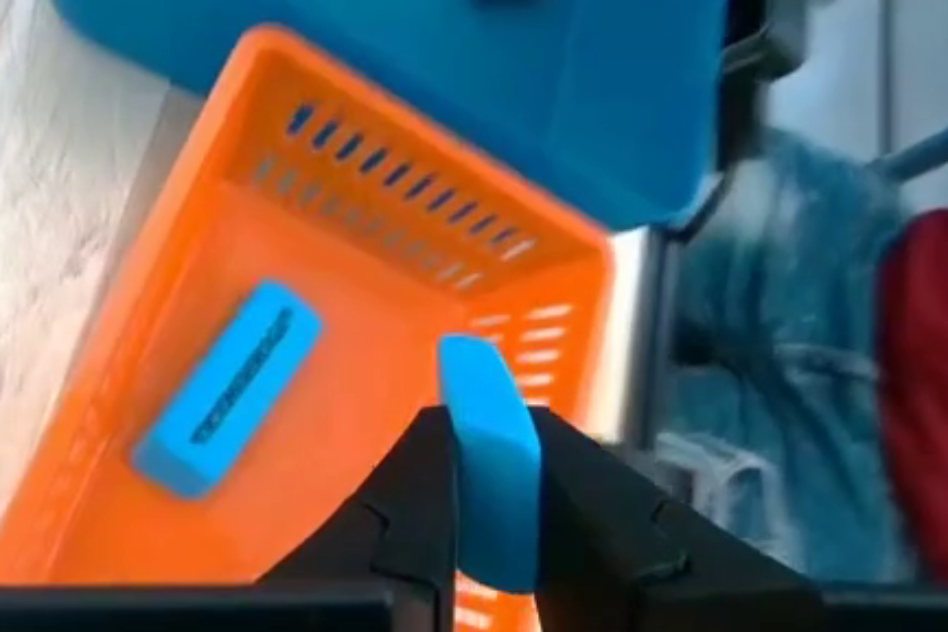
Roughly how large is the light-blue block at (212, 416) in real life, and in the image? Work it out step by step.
True size ≈ 5.8 cm
Edge pixels: (163, 483), (298, 300)
Apparent size = √((298 - 163)² + (483 - 300)²) = 227 px
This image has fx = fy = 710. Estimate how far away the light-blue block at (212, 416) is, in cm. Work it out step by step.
Depth = focal length × true size / apparent size = 710 × 5.8 / 227 = 18.1 cm
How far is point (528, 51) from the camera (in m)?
0.280
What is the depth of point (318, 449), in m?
0.207
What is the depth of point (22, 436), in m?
0.172
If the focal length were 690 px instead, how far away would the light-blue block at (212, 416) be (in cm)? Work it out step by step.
Depth = focal length × true size / apparent size = 690 × 5.8 / 227 = 17.6 cm
